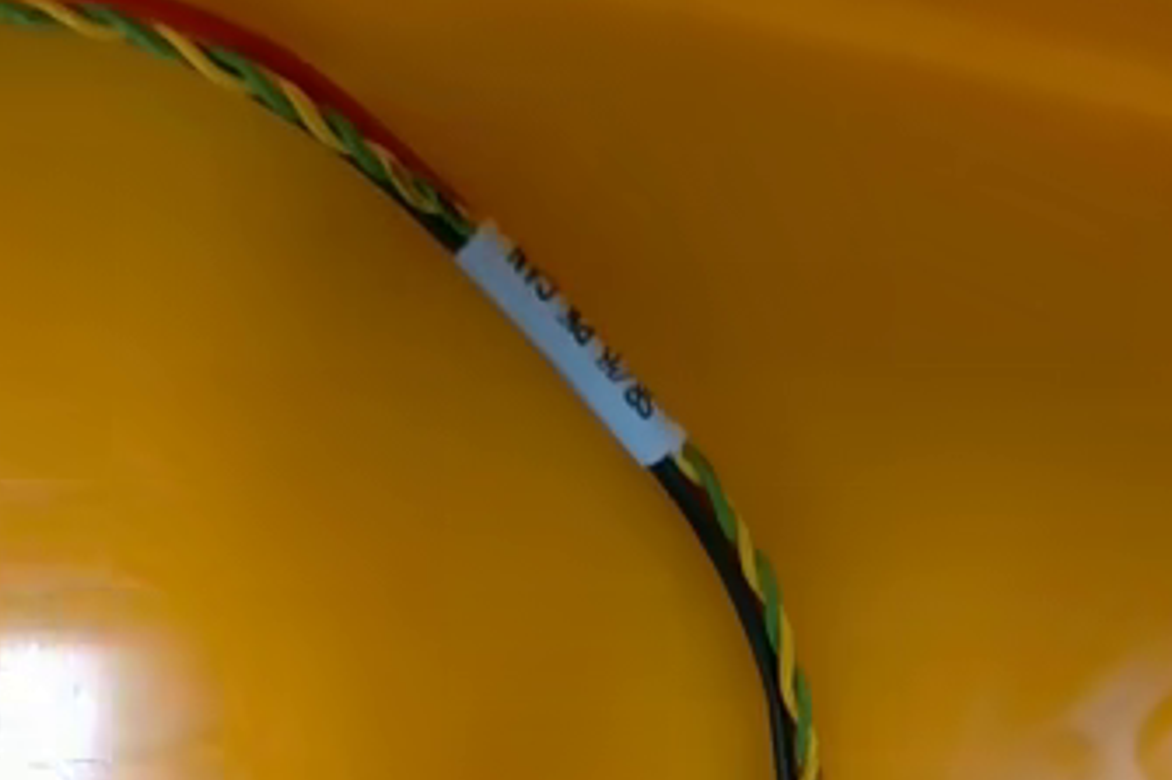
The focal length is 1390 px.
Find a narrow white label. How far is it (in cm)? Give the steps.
Location: (491, 260)
Opposite edges: (474, 239), (670, 453)
Size in pixels = √((670 − 474)² + (453 − 239)²) = 290 px
True size ≈ 2.3 cm
Depth = focal length × true size ÷ size in pixels = 1390 × 2.3 ÷ 290 = 11.0 cm
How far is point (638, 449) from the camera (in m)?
0.115
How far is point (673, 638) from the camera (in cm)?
12.6
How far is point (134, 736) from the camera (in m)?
0.124
